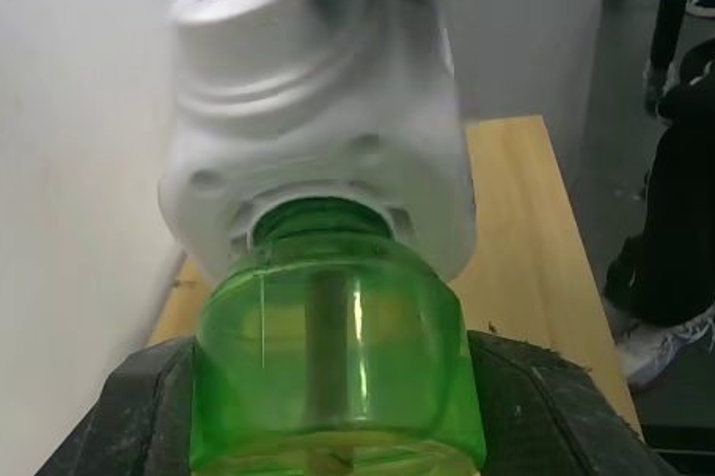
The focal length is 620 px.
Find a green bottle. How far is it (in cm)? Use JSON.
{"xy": [335, 395], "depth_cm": 8.2}
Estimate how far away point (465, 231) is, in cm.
10.8
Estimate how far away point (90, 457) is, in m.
0.065
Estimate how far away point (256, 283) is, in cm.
9.1
